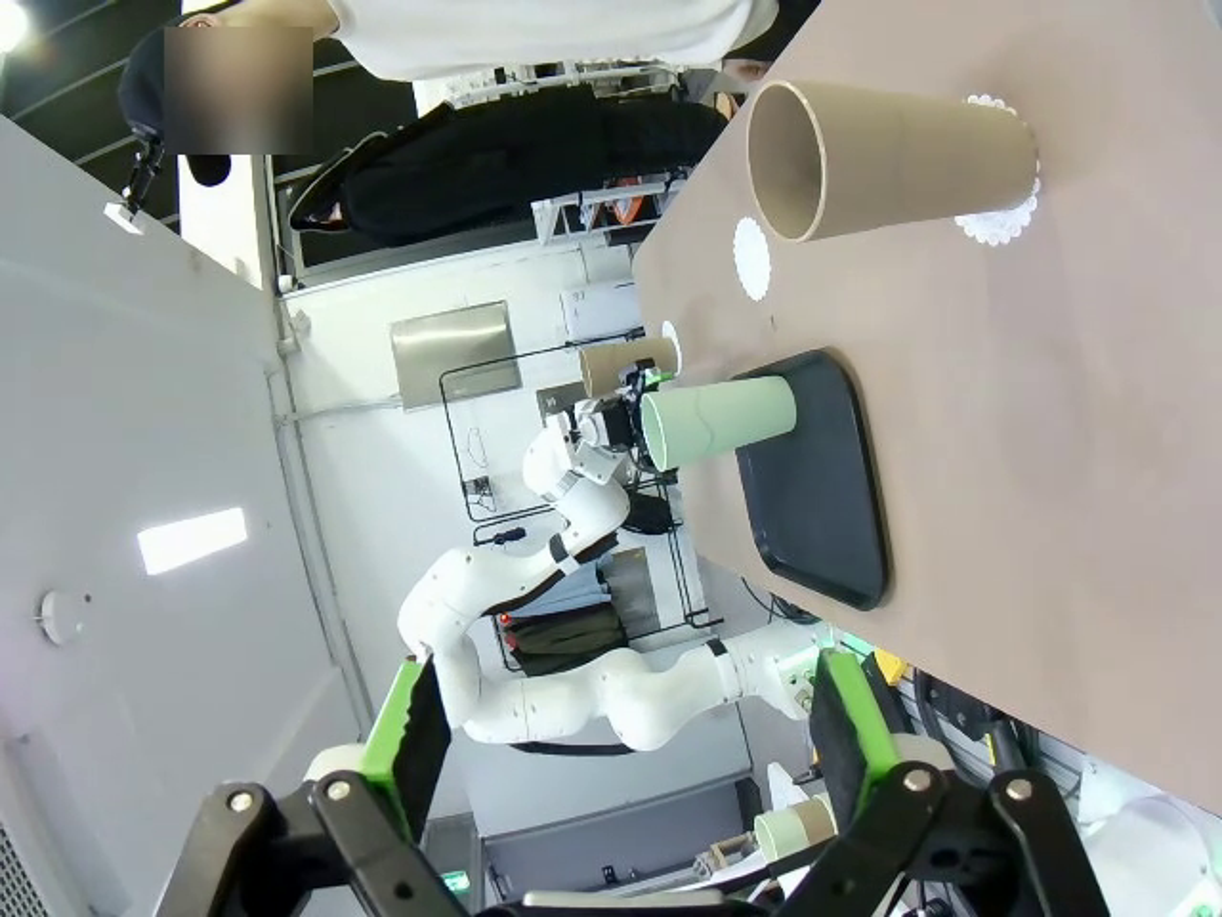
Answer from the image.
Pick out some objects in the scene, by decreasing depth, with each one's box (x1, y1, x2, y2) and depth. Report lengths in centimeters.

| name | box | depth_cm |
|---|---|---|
| metal clothes rack | [437, 327, 724, 672] | 448.6 |
| brown paper cup | [579, 336, 678, 397] | 111.3 |
| white paper doily | [733, 218, 771, 302] | 75.2 |
| black plastic tray | [737, 352, 890, 611] | 74.2 |
| light green cup | [642, 376, 796, 470] | 70.2 |
| white paper doily | [955, 96, 1041, 246] | 37.9 |
| brown paper cup | [747, 82, 1037, 241] | 28.0 |

